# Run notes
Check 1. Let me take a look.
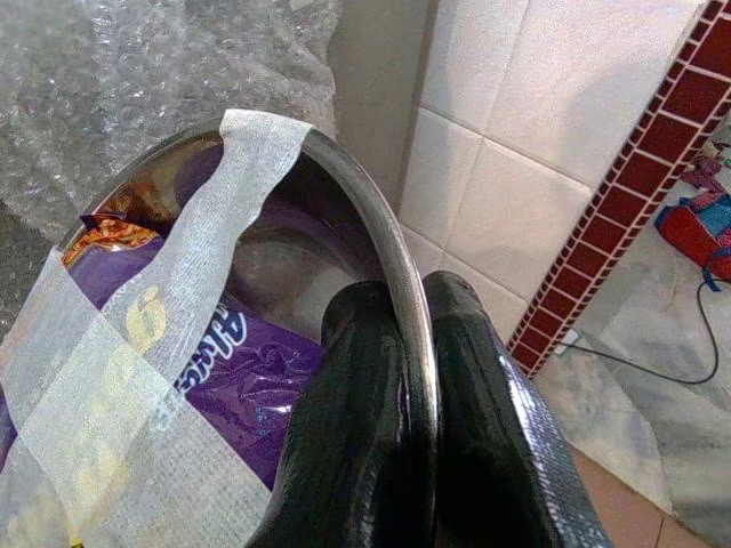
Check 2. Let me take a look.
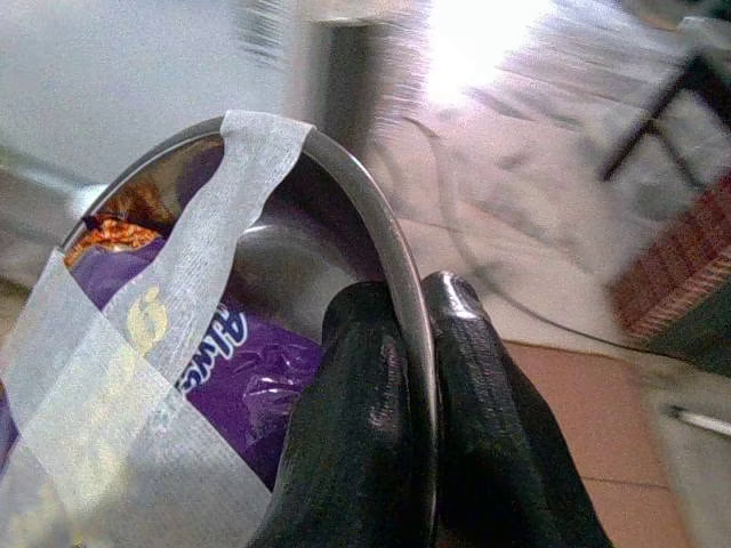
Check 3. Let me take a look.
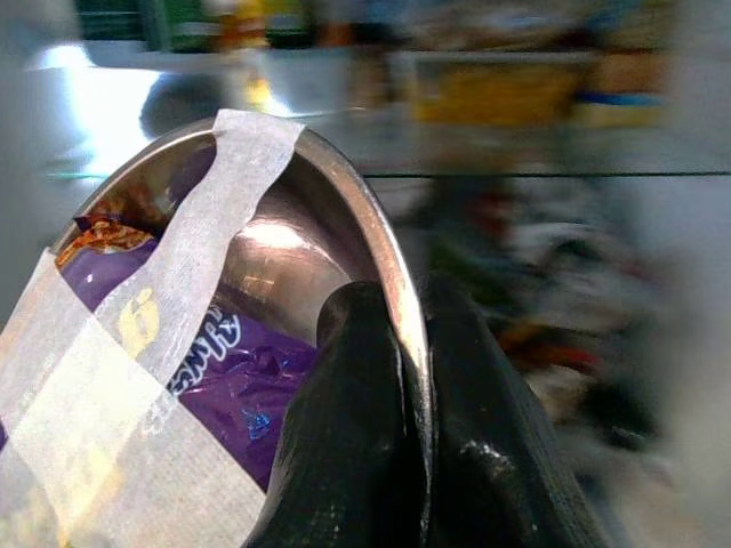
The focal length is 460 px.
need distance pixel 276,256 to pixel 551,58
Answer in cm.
34.9 centimeters
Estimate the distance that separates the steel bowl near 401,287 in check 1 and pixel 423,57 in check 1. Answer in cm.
65.4 centimeters
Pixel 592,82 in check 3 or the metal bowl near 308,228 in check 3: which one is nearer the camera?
the metal bowl near 308,228 in check 3
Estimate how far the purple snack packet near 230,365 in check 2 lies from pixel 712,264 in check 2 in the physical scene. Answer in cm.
98.5 centimeters
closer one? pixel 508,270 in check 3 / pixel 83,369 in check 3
pixel 83,369 in check 3
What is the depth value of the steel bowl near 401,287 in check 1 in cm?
7.5 centimeters
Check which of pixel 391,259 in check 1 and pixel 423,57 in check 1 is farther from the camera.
pixel 423,57 in check 1
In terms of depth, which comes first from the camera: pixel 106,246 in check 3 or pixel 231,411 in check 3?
pixel 231,411 in check 3
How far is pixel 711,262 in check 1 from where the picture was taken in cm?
117.5 centimeters
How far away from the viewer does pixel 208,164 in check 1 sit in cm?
13.7 centimeters
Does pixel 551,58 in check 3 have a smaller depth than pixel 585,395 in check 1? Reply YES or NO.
YES
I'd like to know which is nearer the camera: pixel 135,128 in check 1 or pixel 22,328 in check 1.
pixel 22,328 in check 1
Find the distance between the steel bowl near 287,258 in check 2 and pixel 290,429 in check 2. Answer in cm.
8.6 centimeters
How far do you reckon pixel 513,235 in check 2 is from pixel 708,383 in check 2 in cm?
50.9 centimeters
